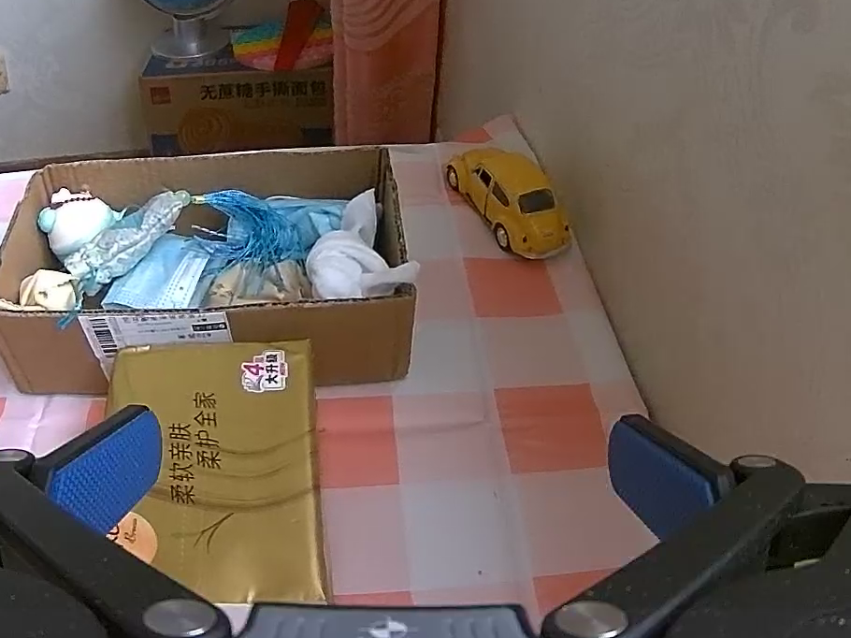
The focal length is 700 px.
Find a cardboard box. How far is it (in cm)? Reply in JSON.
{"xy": [362, 341], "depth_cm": 34.8}
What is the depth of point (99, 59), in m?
1.266
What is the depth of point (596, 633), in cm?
5.3
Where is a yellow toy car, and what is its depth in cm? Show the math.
Pixel: (507, 190)
Edges: (486, 222), (543, 173)
Size in pixels = √((543 - 486)² + (222 - 173)²) = 75 px
True size ≈ 5.1 cm
Depth = focal length × true size / size in pixels = 700 × 5.1 / 75 = 47.6 cm
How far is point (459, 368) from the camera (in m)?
0.383
